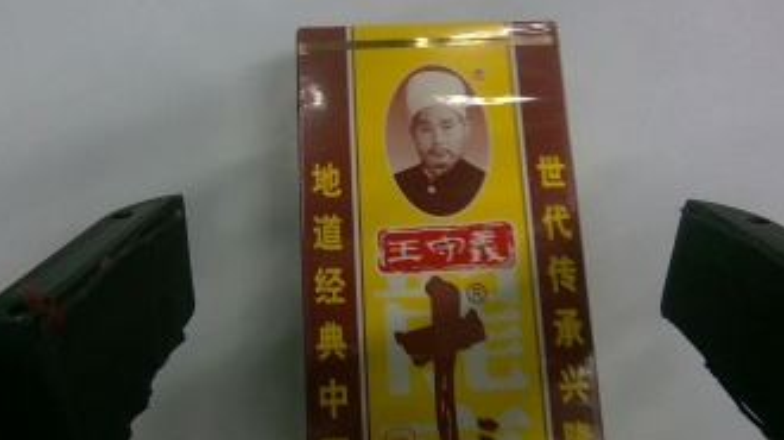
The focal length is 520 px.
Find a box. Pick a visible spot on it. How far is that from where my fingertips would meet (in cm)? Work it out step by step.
Where the fingertips would meet: at (424, 236), depth ≈ 11.4 cm
Box: at (452, 372), depth ≈ 10.2 cm
Ahead = object depth − fingertip depth = 10.2 − 11.4 = -1.2 cm
Right of the fingertips ≈ 0.5 cm
Down from the fingertips ≈ 2.6 cm
Total distance = √(ahead² + right² + down²) = √((-1.2)² + 0.5² + 2.6²) = 2.9 cm
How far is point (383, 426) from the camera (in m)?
0.100
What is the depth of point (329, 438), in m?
0.099
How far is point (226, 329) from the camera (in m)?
0.126
